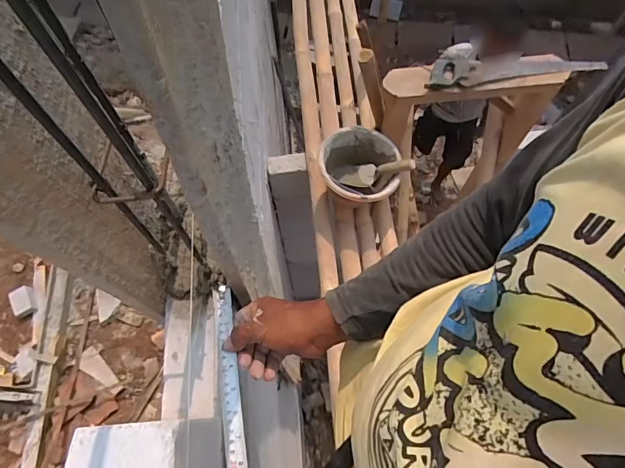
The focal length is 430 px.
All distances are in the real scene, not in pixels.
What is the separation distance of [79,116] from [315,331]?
31.1 centimetres

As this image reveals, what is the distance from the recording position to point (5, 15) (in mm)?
295

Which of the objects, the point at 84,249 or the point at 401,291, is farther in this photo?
the point at 401,291

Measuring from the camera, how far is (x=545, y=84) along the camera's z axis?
4.268 feet

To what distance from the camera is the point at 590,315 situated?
165 millimetres

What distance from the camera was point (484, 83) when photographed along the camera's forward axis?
4.196ft

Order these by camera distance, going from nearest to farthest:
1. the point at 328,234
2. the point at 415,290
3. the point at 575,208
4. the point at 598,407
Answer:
1. the point at 598,407
2. the point at 575,208
3. the point at 415,290
4. the point at 328,234

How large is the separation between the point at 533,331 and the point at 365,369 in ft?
1.12

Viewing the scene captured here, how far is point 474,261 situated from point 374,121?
1.31 m

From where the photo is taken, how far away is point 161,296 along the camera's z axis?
0.56 metres

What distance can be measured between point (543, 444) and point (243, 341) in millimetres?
338

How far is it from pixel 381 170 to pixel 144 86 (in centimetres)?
118.5

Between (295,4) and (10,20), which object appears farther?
(295,4)

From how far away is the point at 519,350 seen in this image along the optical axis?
0.19 metres

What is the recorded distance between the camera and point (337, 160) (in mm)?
1439

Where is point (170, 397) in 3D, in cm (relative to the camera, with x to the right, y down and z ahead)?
(-16.6, 19.0, 49.6)

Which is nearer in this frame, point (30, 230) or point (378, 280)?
point (30, 230)

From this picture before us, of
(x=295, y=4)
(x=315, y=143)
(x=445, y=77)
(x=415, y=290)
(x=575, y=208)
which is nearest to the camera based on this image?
(x=575, y=208)

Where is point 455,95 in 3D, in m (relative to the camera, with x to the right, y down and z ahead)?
(0.438, -0.423, 1.300)

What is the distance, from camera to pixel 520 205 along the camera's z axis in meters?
0.34

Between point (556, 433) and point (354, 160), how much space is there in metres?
1.32

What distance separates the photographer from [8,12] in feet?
0.97

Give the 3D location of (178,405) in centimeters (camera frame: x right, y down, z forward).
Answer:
(-15.6, 19.9, 49.4)
